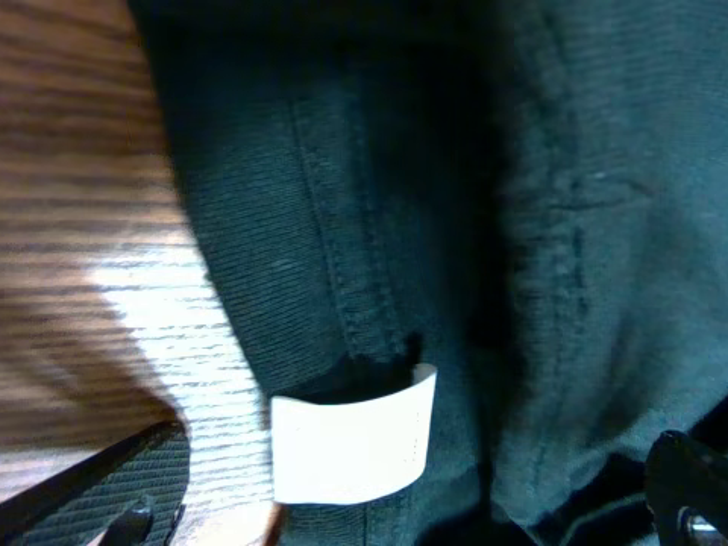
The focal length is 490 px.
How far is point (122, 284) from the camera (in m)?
0.075
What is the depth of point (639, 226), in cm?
10.3
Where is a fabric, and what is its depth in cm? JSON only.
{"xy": [527, 184], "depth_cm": 8.9}
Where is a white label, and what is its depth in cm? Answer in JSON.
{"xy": [348, 446], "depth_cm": 10.1}
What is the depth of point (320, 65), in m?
0.072
